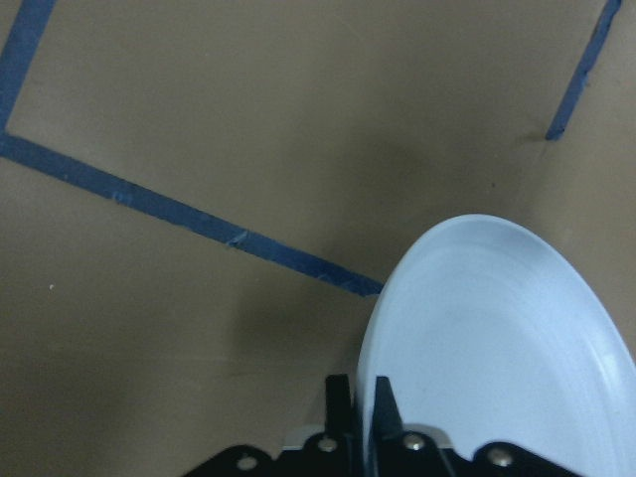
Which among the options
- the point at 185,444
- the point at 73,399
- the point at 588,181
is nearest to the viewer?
the point at 73,399

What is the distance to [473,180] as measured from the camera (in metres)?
0.253

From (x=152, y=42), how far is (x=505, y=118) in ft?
0.588

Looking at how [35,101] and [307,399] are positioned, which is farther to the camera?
[307,399]

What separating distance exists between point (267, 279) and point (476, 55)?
15.5 cm

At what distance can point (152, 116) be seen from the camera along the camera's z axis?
194 mm

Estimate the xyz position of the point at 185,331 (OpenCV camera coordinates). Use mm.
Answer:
(-66, 44, 218)

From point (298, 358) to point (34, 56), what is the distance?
0.176m

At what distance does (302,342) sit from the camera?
0.239m

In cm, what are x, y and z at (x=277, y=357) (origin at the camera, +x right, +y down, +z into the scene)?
(-2.5, 6.1, 23.6)

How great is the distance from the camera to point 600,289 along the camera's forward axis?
0.303 m

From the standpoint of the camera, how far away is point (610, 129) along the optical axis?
0.906ft

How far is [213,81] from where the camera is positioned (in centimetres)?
19.9

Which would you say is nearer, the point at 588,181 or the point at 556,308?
the point at 556,308

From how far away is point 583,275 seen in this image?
0.971ft

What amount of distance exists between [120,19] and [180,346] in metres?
0.143

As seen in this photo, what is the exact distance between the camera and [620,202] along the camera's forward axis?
0.957 ft

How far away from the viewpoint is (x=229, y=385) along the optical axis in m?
0.231

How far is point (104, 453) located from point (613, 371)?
253mm

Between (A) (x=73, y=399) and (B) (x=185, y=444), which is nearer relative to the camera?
(A) (x=73, y=399)

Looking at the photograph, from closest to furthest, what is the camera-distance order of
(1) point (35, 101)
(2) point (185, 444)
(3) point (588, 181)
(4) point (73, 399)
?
(1) point (35, 101) < (4) point (73, 399) < (2) point (185, 444) < (3) point (588, 181)

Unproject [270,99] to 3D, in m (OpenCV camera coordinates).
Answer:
(-0.025, -0.062, 0.208)

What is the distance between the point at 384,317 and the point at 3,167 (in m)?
0.158
